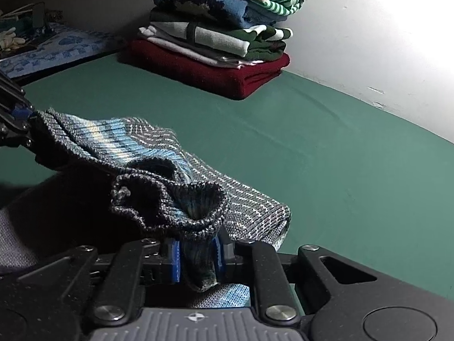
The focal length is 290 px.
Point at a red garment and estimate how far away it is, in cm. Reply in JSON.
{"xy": [228, 82], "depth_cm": 47.3}
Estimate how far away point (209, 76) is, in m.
0.49
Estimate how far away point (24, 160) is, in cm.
31.7
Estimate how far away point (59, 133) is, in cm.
19.2
